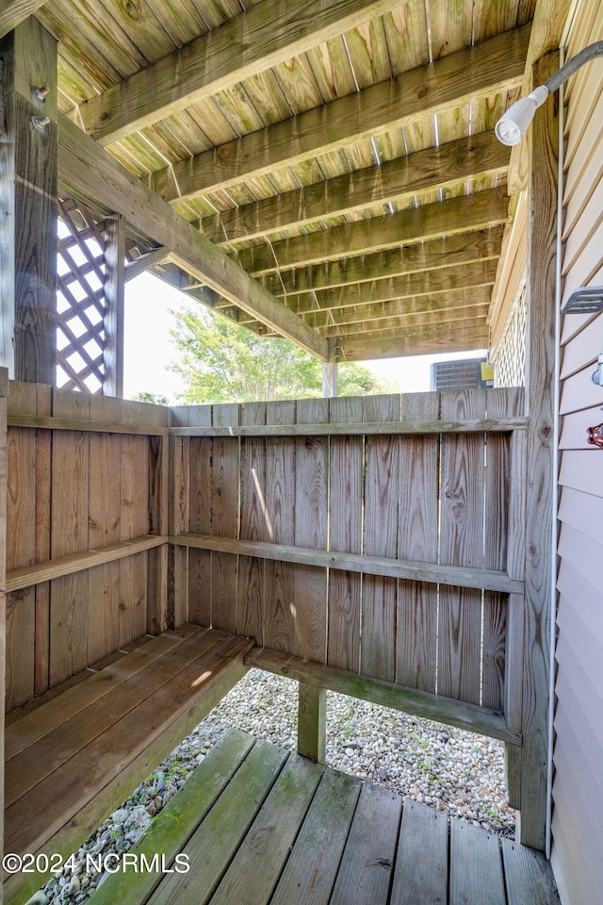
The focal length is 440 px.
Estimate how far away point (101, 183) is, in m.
1.563
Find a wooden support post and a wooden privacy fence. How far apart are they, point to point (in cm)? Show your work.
Wooden support post: at (542, 459), depth ≈ 131.9 cm
Wooden privacy fence: at (363, 539), depth ≈ 160.6 cm
Difference across the image ≈ 58.3 cm
Depth difference = 160.6 - 131.9 = 28.7 cm
Distance = sqrt(difference across the image^2 + depth difference^2) = sqrt(58.3^2 + 28.7^2) = 65.0 cm
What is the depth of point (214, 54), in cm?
134.6
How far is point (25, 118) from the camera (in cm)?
127.8
